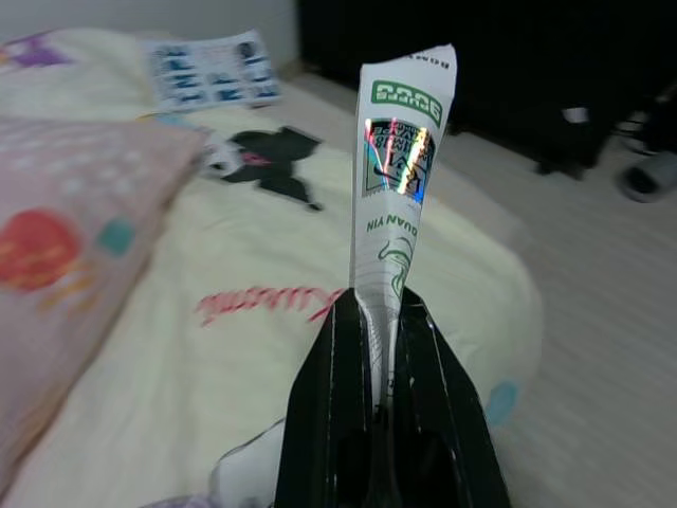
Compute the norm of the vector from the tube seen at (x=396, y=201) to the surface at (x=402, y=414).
approximately 2.1 in

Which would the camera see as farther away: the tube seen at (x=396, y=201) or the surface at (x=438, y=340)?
the tube seen at (x=396, y=201)

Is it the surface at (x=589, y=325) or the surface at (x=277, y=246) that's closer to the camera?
the surface at (x=277, y=246)

